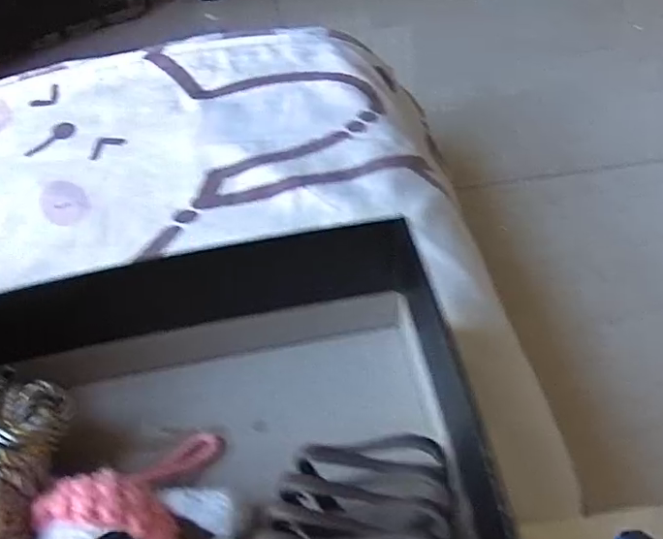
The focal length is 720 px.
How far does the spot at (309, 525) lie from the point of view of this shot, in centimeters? About 21.7 centimeters
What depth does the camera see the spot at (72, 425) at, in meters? About 0.302 meters
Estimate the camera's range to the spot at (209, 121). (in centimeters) About 45.5 centimeters
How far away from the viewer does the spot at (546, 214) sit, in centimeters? About 62.8 centimeters
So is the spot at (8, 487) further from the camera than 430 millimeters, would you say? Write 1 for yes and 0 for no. 0
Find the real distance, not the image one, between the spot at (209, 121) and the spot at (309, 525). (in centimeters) About 30.5 centimeters
